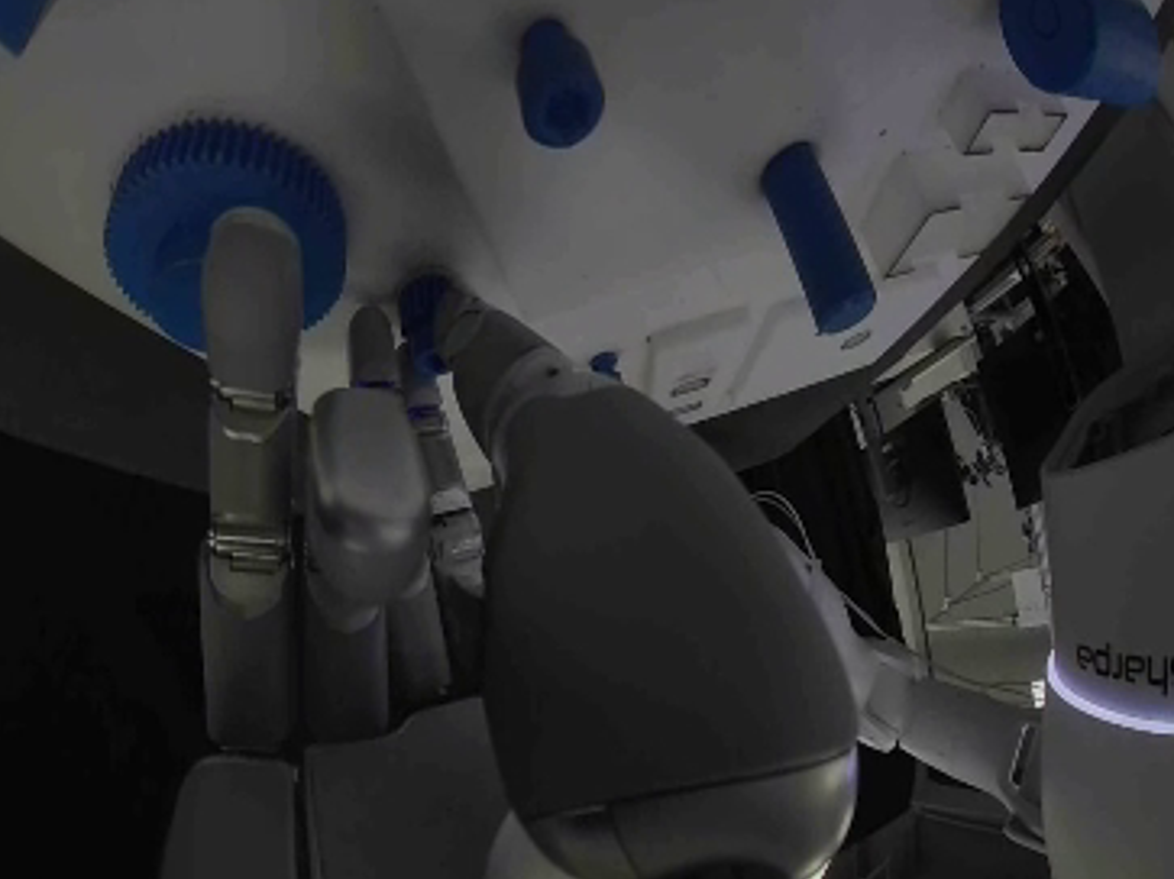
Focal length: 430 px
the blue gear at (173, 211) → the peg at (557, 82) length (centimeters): 8.0
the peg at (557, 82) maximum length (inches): 0.8
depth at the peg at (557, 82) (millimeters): 56
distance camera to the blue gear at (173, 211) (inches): 2.7
